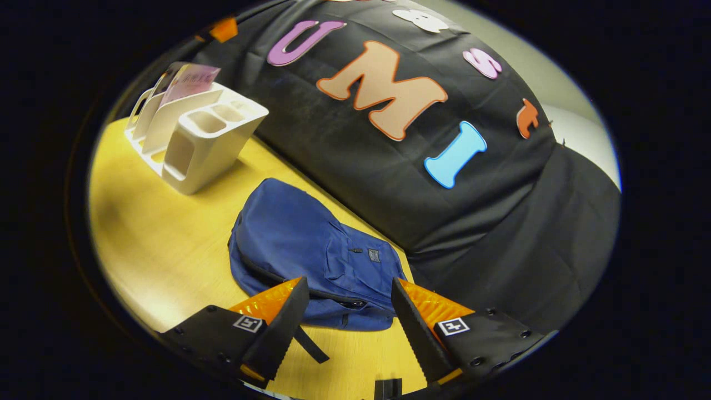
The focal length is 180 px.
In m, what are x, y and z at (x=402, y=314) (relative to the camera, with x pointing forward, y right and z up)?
(0.103, 0.033, -0.088)

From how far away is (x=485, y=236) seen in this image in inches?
29.48

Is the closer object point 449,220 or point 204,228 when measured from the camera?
point 204,228

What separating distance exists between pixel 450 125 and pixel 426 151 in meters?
0.158

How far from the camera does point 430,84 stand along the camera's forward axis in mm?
433

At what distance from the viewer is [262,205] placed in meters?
0.257

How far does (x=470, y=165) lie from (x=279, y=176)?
2.335 ft

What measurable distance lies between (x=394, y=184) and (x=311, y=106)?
0.438 metres

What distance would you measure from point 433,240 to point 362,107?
2.309ft

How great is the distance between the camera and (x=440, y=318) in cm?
7.4

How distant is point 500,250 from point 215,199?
1078 millimetres

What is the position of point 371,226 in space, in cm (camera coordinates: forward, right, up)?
(74.0, 6.5, -10.2)

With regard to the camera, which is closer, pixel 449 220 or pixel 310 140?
pixel 310 140

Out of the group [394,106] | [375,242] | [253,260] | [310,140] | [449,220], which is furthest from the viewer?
[449,220]

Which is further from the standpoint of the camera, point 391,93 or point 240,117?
point 391,93

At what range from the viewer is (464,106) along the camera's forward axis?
0.477 m

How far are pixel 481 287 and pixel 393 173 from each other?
73.8 cm

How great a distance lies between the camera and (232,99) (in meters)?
0.280

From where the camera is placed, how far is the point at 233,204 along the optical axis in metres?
0.304

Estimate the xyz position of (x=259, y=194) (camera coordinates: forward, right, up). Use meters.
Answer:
(0.264, -0.161, 0.020)

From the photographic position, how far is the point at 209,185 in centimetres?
28.0

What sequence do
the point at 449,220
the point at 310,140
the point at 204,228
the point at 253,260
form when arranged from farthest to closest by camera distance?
the point at 449,220 → the point at 310,140 → the point at 204,228 → the point at 253,260

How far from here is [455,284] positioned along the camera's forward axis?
74.1 centimetres
